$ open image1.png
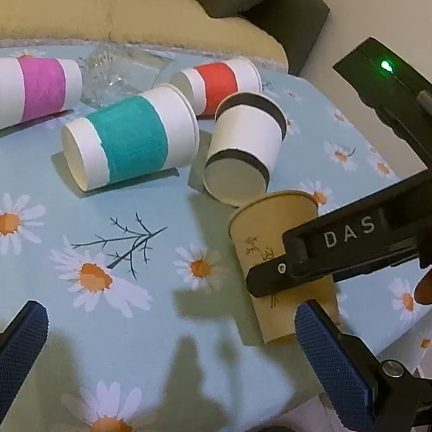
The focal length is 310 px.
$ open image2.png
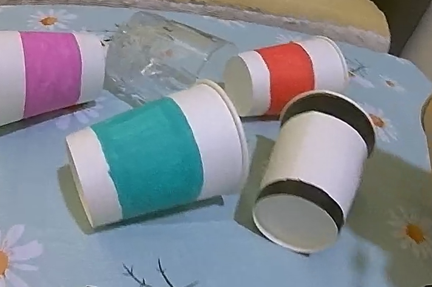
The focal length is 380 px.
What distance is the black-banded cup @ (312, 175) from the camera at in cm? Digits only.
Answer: 21.1
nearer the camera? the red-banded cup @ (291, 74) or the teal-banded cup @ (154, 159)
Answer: teal-banded cup
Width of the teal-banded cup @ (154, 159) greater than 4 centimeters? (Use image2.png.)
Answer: yep
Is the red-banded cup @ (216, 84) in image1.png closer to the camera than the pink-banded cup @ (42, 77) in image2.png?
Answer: nope
